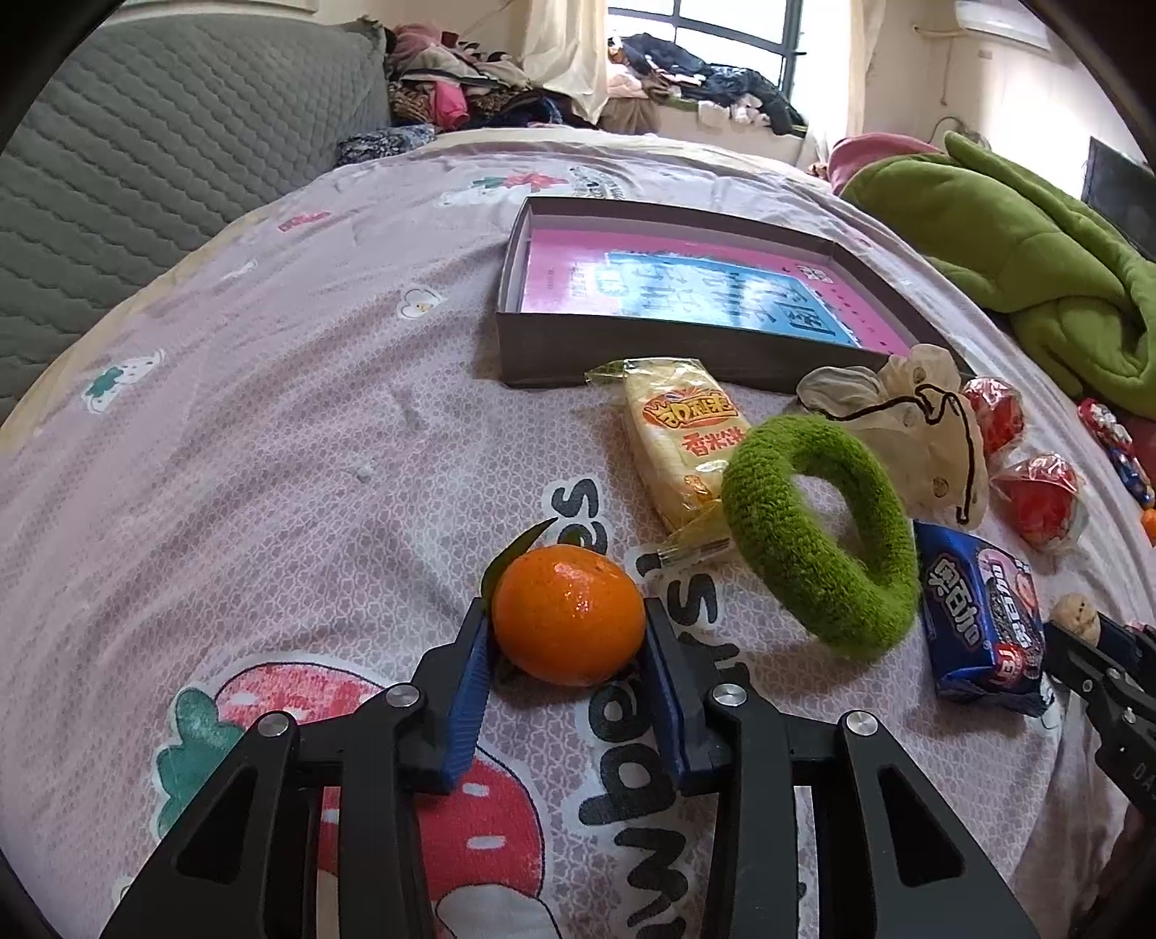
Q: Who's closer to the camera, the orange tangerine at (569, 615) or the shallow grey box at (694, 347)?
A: The orange tangerine
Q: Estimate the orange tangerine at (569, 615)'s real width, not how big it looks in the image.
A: 3.7 cm
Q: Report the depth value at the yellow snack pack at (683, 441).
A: 13.9 cm
